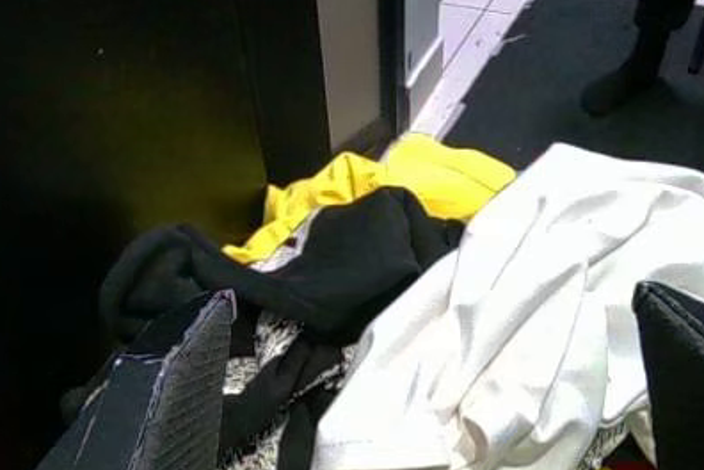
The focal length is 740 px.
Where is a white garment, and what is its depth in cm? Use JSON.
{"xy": [496, 380], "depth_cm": 26.7}
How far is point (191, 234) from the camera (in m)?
0.351
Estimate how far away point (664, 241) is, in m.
0.297
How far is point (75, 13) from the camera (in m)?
0.293
